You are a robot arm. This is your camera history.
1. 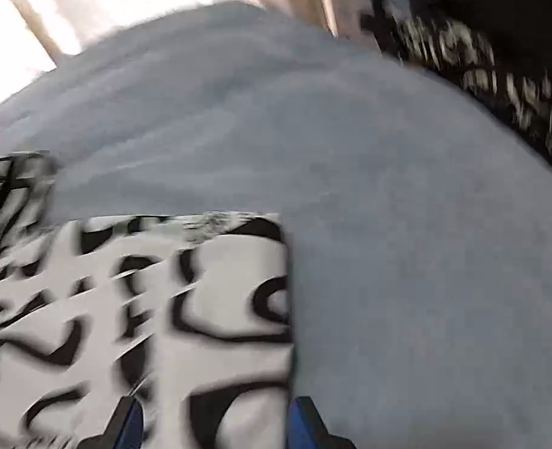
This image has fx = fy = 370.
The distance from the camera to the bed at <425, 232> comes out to 24.2 centimeters.
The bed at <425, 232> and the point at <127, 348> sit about 21.3 centimeters from each other.
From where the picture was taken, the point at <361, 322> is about 20.2 centimeters away.
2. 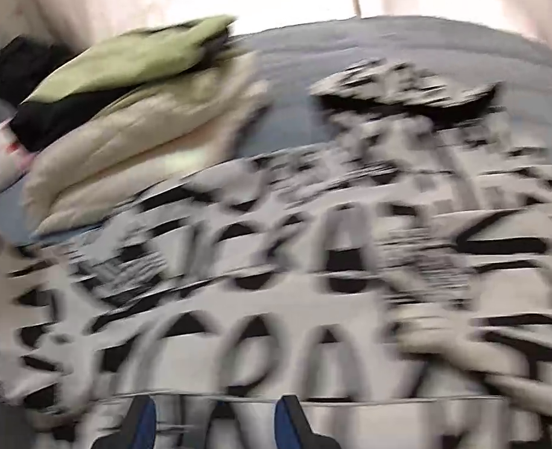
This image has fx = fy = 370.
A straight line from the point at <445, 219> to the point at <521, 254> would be 7.7 centimeters long.
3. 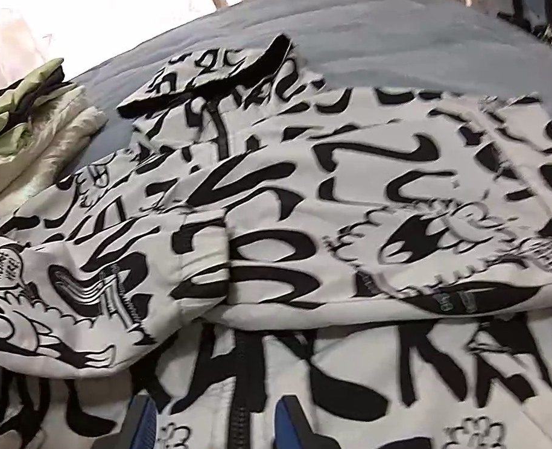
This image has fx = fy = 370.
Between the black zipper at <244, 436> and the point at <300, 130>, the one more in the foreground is the black zipper at <244, 436>.
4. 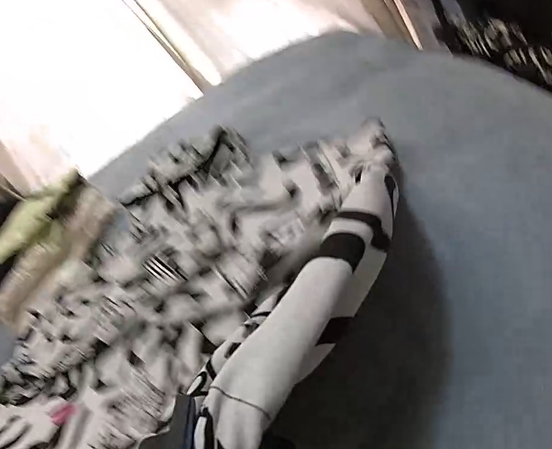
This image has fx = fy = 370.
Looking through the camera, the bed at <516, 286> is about 23.1 centimeters away.
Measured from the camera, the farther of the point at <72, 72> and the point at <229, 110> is the point at <72, 72>.
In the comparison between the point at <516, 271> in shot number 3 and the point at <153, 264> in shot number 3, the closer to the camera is the point at <516, 271> in shot number 3.
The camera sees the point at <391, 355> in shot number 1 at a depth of 18.5 centimeters.
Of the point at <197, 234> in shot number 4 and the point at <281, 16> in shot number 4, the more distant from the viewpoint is the point at <281, 16> in shot number 4.
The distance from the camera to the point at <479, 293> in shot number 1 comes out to 20.3 centimeters.
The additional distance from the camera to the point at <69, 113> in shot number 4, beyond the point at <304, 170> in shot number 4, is 85.3 centimeters.
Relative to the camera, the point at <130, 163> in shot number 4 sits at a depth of 113.0 centimeters.
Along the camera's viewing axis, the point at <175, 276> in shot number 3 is 22.8 centimeters out.
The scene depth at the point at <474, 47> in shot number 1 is 54.9 centimeters.
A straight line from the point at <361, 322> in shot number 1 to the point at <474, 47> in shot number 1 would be 60.9 centimeters long.
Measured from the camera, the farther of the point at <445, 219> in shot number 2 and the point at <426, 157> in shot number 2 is the point at <426, 157> in shot number 2.
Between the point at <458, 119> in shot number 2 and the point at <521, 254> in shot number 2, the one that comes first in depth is the point at <521, 254> in shot number 2.
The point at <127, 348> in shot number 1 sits 21.1 centimeters from the camera.
